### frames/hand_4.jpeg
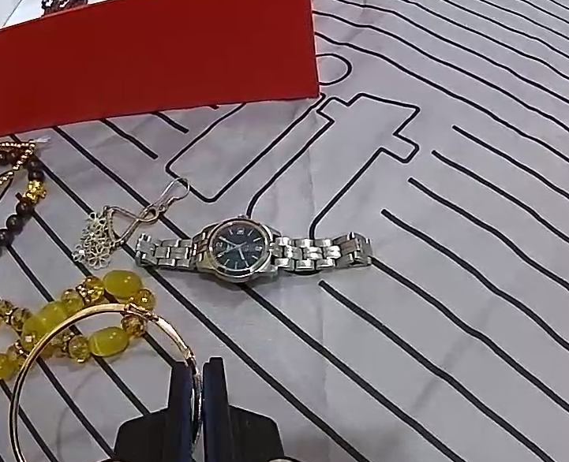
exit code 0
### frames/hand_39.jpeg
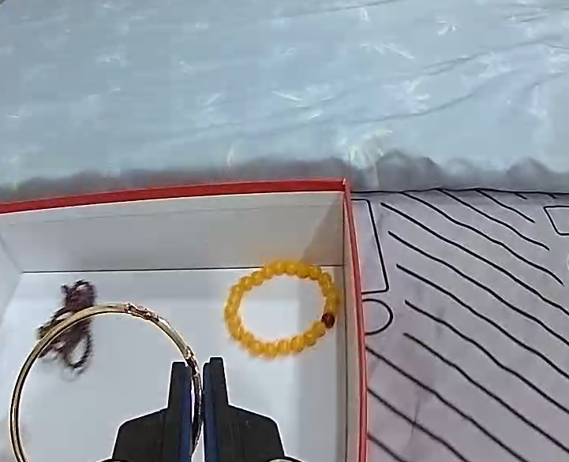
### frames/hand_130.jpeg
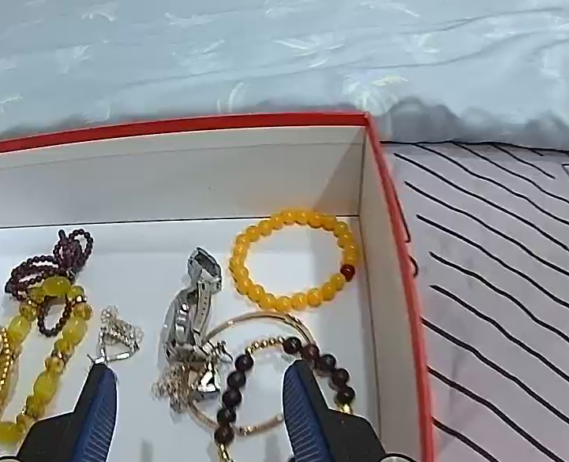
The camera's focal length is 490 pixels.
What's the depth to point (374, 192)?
Looks like 21.6 cm.
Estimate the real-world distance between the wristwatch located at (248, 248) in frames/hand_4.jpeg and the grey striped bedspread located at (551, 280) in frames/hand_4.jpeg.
roughly 11.4 cm
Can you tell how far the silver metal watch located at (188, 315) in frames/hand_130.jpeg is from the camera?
Depth: 20.7 cm.
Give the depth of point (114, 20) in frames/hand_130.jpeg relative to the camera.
It's 39.5 cm away.
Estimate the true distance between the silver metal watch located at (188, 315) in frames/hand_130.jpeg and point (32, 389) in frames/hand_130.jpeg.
About 8.3 cm apart.
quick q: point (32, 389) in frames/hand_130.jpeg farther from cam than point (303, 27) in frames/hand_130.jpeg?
no
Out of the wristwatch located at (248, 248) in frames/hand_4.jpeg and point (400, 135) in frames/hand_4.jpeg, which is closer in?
The wristwatch located at (248, 248) in frames/hand_4.jpeg is the nearer one.
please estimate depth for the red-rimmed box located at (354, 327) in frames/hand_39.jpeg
19.8 cm, roughly.
